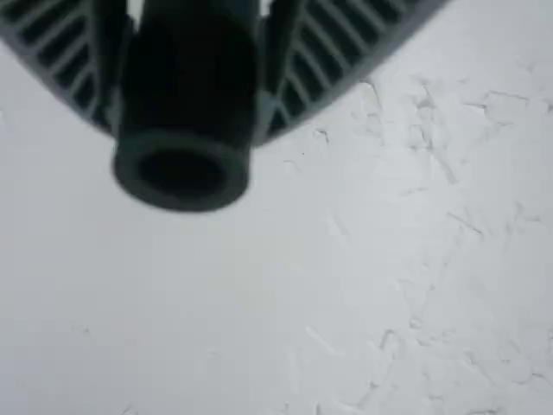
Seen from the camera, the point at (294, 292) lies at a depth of 9.9 in.
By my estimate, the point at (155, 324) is 10.1 in from the camera.
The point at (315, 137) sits 9.6 in from the camera.
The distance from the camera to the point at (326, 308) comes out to 10.0 in.
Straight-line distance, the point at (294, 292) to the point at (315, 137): 3.9 in.
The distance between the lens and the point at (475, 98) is 9.6 in.
